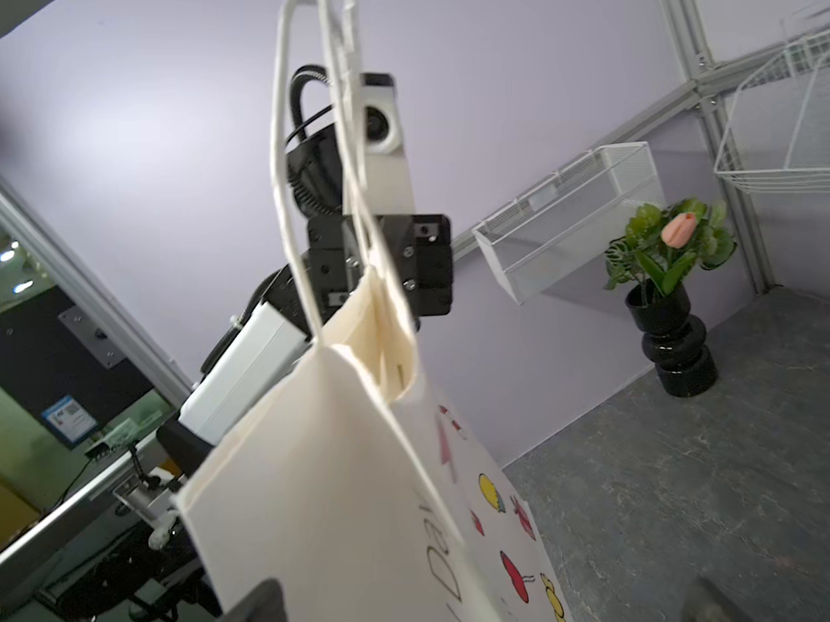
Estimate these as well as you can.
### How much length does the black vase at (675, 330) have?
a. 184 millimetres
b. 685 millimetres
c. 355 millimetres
a.

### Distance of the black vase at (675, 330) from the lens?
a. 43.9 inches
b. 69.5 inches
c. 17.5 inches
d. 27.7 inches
d.

